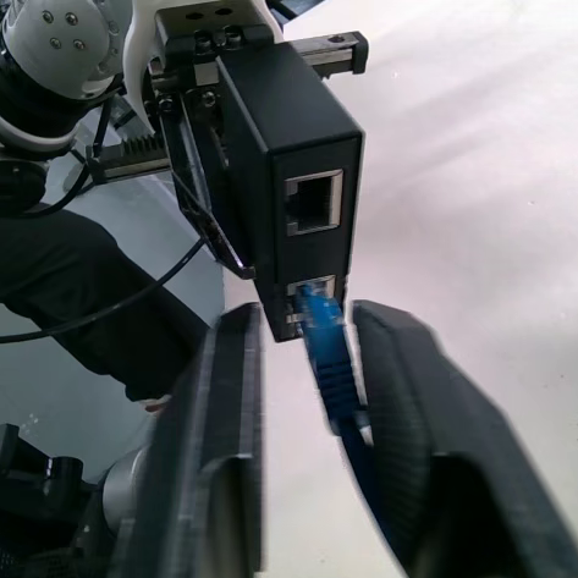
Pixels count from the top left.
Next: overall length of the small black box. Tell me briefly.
That's around 5.4 cm.

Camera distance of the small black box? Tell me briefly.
It's about 8.5 cm away.

